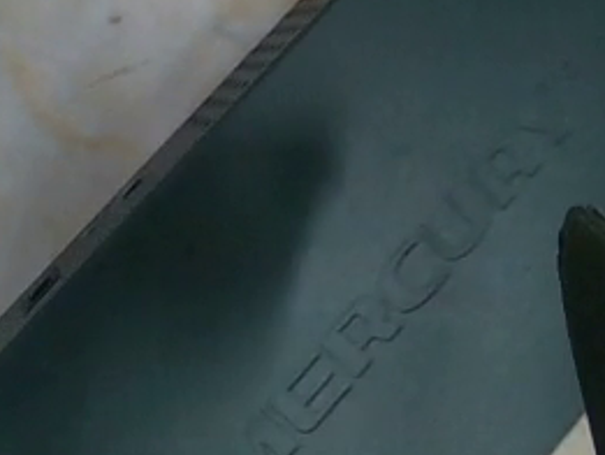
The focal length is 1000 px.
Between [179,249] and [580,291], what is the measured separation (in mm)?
74

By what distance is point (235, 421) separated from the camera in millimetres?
193

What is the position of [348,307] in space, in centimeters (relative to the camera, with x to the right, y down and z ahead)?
(0.9, 1.5, 19.6)

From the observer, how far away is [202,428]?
19.1 cm

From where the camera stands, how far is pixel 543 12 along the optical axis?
199mm

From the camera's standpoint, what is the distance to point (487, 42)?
19.6 centimetres

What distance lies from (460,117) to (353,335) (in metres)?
0.047

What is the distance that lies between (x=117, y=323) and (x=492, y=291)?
7.5cm

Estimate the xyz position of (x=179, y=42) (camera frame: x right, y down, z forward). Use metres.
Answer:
(-0.025, -0.038, 0.204)

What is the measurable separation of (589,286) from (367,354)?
0.068 meters

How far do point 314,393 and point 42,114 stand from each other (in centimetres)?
7.6

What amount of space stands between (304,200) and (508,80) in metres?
0.048

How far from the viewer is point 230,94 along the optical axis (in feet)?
0.624

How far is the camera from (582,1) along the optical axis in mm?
201

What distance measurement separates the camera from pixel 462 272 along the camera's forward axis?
0.202 metres

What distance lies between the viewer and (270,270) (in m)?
0.190

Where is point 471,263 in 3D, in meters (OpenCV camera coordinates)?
(0.033, 0.007, 0.203)

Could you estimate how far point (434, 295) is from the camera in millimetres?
201
